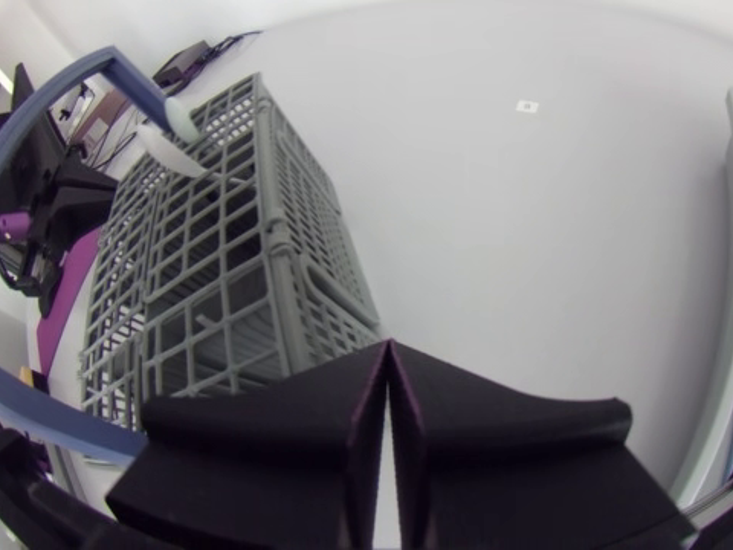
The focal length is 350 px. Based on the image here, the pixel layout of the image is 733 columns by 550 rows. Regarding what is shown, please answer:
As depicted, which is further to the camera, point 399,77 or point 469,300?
point 399,77

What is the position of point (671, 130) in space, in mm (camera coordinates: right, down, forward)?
(242, -113, 179)

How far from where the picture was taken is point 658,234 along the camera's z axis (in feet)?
0.528

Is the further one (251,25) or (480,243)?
(251,25)

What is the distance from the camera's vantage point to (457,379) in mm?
66

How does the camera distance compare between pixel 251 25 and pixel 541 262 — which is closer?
pixel 541 262

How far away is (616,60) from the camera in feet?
0.749

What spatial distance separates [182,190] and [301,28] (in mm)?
604

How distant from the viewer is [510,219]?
0.692 ft

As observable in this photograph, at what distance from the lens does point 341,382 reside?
0.066 metres

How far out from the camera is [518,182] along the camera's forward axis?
0.220m

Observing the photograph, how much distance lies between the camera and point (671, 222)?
0.521 feet

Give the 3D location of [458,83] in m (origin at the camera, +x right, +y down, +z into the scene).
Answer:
(0.087, -0.185, 0.290)

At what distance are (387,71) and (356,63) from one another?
0.207 ft

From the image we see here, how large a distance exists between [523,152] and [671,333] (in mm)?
166

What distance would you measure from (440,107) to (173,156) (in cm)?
23.4

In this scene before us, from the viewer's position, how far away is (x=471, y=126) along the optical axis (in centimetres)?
26.0

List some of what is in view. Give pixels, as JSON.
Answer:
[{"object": "basket", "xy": [216, 275]}]
